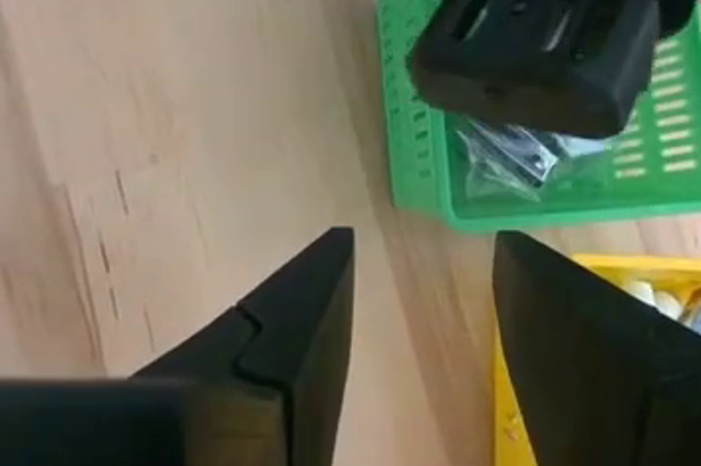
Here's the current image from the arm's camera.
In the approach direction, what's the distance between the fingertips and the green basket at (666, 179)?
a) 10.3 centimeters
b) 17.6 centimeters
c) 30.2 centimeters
b

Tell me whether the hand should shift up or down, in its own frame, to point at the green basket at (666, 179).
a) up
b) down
b

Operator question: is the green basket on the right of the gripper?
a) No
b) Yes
b

